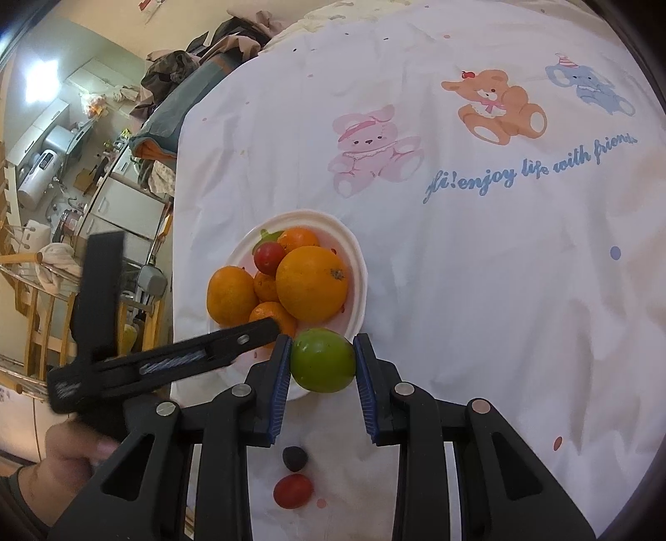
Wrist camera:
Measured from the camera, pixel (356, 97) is 304 millimeters away.
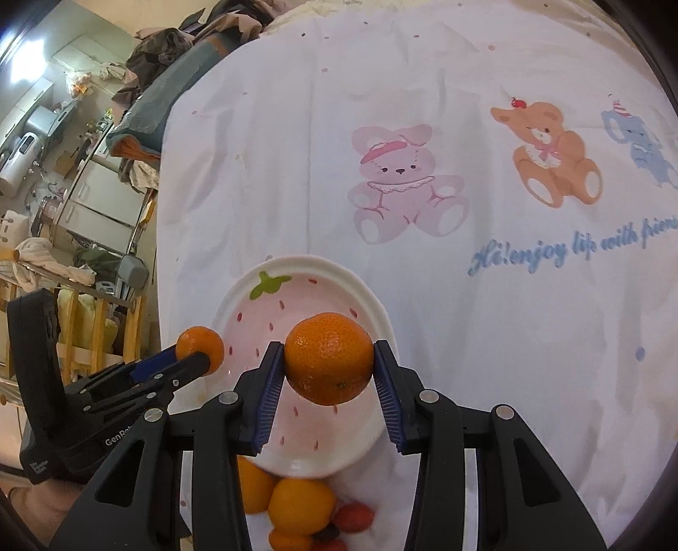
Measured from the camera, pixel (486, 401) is 143 millimeters away.
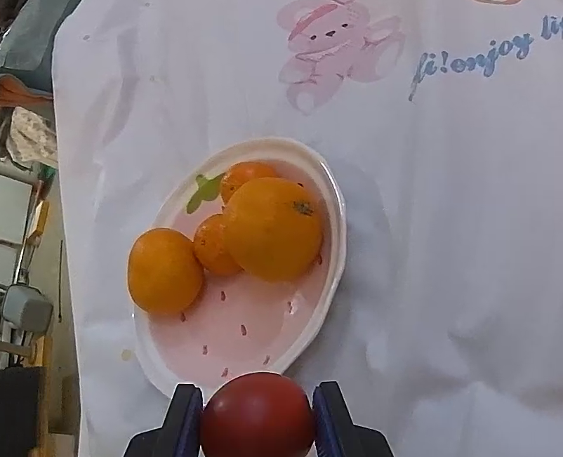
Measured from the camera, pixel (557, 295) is 165 millimeters away.
